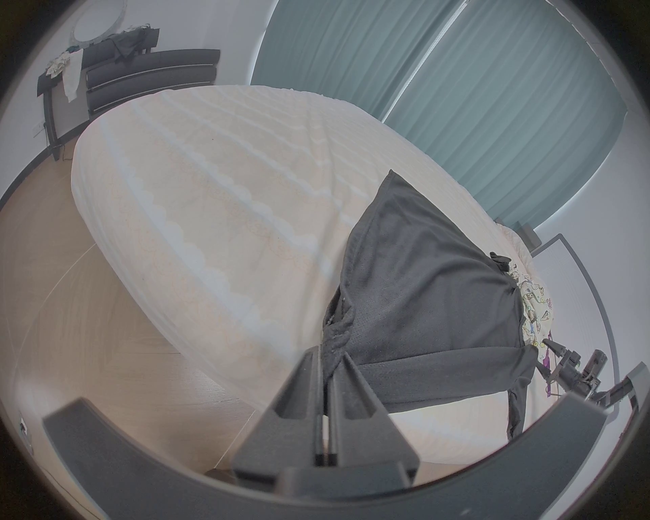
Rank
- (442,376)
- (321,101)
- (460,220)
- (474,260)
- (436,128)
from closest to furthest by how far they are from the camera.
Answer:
(442,376) < (474,260) < (460,220) < (321,101) < (436,128)

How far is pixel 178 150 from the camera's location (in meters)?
0.158

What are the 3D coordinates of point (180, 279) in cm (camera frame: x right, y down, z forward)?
(-10.6, 1.4, 10.7)

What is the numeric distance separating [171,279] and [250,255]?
2.57 inches

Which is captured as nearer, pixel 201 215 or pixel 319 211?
pixel 201 215

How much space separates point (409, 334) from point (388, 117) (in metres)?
1.710

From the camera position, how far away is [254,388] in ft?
0.352

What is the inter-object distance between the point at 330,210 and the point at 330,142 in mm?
233

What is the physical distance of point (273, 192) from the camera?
0.596 ft

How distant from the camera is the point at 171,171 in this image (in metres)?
0.139

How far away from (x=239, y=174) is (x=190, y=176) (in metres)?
0.054

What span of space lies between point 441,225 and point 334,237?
258 mm

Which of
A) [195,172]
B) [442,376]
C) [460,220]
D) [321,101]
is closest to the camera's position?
[442,376]

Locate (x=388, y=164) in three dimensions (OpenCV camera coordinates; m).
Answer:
(0.171, -0.251, 0.413)

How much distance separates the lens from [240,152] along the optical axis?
198 millimetres

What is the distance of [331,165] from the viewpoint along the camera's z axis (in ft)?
0.847

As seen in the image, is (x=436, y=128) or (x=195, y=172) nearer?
(x=195, y=172)

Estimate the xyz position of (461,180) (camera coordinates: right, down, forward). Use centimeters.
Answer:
(121.6, -69.8, 122.3)

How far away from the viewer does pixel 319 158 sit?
0.265 meters

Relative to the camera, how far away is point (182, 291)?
10.6 centimetres

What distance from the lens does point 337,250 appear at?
6.79 inches

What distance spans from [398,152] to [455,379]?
715 millimetres
